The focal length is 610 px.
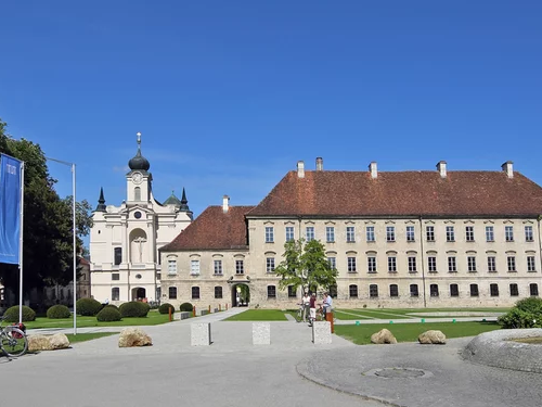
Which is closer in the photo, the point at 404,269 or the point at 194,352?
the point at 194,352

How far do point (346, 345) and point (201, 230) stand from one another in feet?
151

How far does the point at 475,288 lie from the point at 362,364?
47.5 metres

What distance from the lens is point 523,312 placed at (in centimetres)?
1984

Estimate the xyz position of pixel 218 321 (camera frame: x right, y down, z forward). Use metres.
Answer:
(-2.96, 6.64, 33.99)

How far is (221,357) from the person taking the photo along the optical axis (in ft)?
50.5

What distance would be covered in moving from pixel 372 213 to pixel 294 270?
15.9 metres

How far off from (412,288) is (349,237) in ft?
24.5

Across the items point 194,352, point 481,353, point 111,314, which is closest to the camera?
point 481,353

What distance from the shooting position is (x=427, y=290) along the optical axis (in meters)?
56.9

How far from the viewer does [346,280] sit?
186 ft

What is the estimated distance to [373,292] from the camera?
56.7m

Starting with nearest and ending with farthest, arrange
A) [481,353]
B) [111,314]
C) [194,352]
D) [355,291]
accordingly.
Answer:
1. [481,353]
2. [194,352]
3. [111,314]
4. [355,291]

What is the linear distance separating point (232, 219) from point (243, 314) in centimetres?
2088

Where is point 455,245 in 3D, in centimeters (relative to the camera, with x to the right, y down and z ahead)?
(1748, 400, 5787)

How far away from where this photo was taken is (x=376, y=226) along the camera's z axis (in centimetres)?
5765

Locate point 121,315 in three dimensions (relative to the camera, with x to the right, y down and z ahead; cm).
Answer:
(-992, 743, 4004)

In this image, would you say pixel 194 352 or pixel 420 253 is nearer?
pixel 194 352

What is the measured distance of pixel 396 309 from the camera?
2012 inches

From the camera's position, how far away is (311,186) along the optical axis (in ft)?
195

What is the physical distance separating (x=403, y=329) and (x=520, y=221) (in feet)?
128

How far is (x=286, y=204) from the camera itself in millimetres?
57723

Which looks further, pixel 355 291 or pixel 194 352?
pixel 355 291
